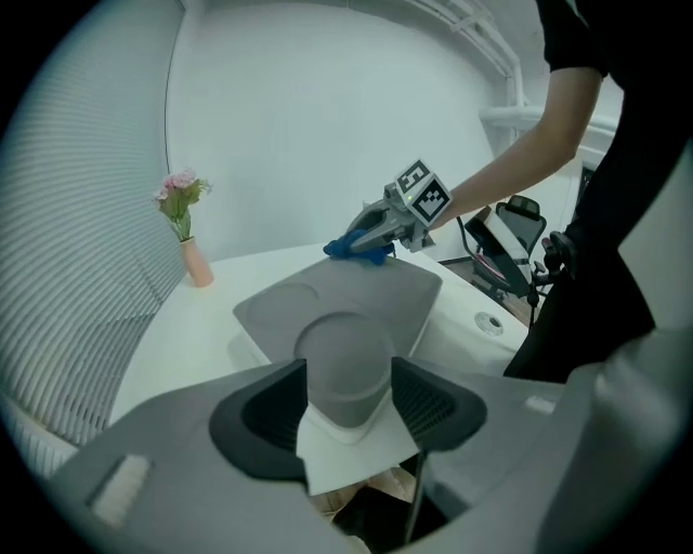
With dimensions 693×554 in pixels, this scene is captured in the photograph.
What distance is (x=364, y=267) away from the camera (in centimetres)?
26.2

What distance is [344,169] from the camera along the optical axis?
39.31 inches

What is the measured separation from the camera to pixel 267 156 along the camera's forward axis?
2.610 ft

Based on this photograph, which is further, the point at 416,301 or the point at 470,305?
the point at 470,305

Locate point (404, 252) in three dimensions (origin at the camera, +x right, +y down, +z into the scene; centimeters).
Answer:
(19.2, -8.6, 53.8)

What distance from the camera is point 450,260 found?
2.200m

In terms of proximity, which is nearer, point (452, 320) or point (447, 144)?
point (452, 320)

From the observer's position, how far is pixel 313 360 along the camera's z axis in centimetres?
12.9

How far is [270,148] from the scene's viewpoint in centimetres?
77.8

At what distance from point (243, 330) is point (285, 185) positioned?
1050mm

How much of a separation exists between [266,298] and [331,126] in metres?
1.189

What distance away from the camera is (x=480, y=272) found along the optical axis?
1266mm

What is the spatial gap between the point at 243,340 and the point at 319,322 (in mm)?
169

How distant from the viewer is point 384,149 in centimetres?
101.0

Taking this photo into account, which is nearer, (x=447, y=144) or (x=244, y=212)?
(x=244, y=212)

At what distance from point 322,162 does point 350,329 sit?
3.704 feet

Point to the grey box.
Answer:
(356,299)

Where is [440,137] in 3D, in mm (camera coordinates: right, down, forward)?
(819, -1249, 1073)
